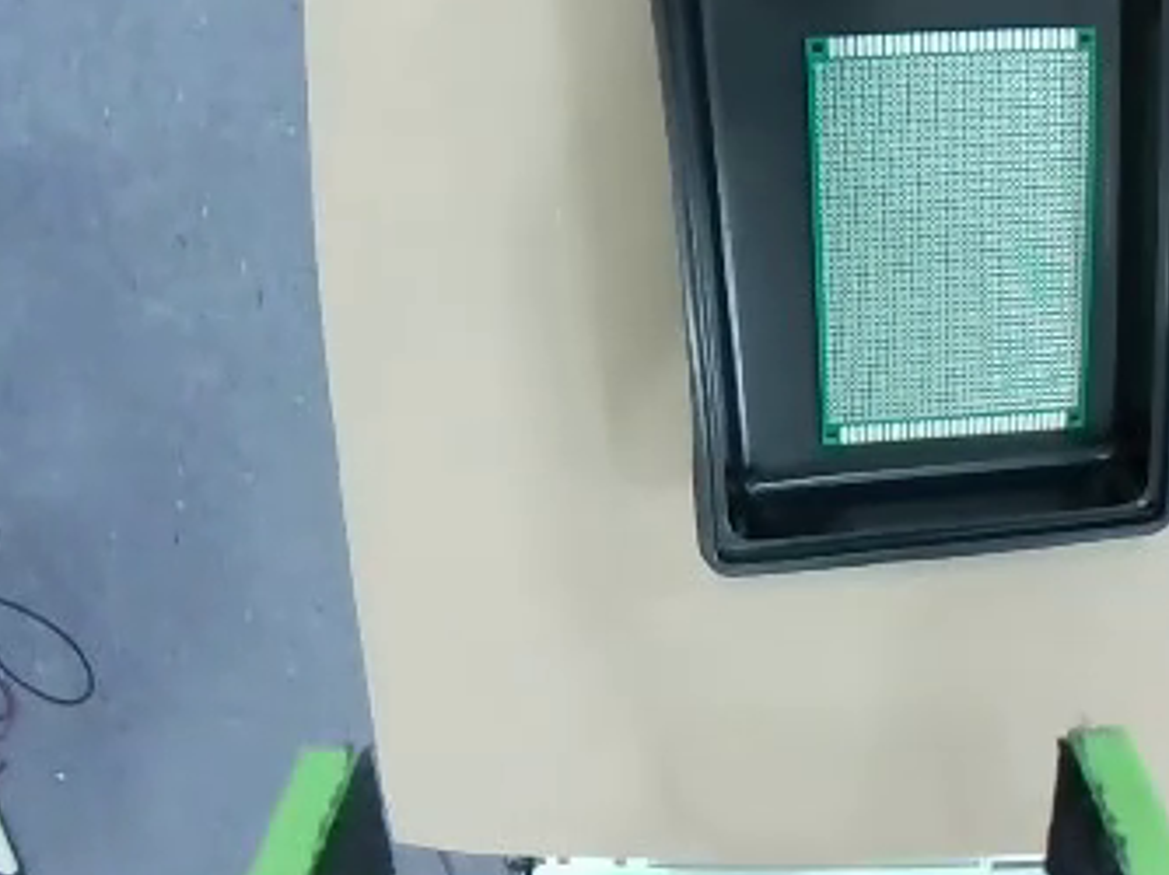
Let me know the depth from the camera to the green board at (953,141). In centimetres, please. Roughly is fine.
34cm

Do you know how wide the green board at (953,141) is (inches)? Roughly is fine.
3in

